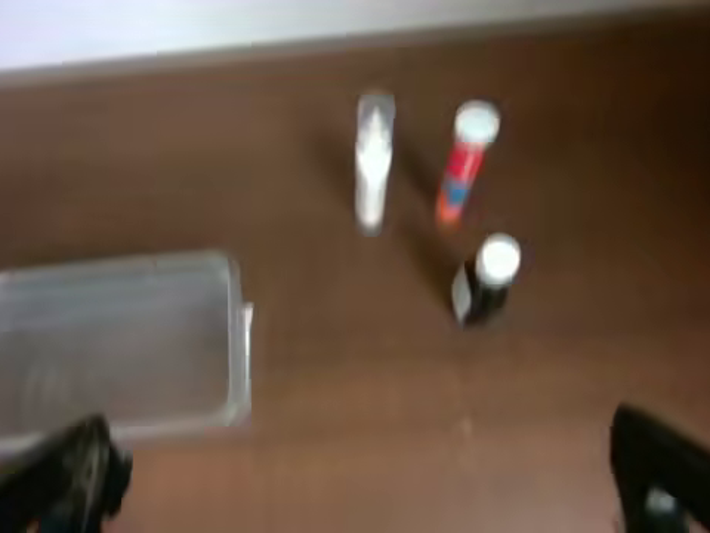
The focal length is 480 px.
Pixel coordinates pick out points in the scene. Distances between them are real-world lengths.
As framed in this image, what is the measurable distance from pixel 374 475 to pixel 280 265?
0.215 metres

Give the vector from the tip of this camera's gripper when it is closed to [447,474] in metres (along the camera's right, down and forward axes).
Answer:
(0.081, 0.142, 0.313)

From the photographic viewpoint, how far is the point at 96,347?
0.449 m

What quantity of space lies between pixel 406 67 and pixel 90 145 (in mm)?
387

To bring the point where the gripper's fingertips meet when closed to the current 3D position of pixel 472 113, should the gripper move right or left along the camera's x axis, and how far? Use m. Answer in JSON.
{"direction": "right", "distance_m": 0.098}

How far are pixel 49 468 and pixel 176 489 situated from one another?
37.9cm

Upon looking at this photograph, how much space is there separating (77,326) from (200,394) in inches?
5.60

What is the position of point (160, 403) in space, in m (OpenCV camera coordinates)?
(-0.177, 0.124, 0.430)

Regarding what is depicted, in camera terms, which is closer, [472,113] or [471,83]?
[472,113]

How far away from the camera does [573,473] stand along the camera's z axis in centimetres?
40.9

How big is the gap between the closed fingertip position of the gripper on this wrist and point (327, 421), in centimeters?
34.6

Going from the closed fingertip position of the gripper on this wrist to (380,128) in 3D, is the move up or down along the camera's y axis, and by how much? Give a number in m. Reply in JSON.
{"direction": "up", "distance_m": 0.150}

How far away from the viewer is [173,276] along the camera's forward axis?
1.274ft

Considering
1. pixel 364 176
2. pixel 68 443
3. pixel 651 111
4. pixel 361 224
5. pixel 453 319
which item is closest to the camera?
pixel 68 443

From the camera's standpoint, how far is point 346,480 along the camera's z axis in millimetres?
406

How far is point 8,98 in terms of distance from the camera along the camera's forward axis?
573mm

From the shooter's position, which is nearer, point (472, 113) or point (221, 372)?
point (472, 113)

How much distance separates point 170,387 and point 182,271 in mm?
123

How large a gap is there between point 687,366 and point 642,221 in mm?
151

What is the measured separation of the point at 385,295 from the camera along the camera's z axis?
47.2 cm

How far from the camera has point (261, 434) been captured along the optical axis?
0.420 metres

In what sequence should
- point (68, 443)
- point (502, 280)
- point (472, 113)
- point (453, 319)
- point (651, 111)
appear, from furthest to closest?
point (651, 111) > point (453, 319) > point (472, 113) > point (502, 280) > point (68, 443)

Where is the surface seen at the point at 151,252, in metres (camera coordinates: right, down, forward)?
(-0.211, -0.014, 0.490)

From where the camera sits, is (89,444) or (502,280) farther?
(502,280)

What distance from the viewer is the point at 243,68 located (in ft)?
1.939

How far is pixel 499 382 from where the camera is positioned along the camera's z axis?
0.439 m

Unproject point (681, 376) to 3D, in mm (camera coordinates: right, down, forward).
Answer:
(296, 100, 442)
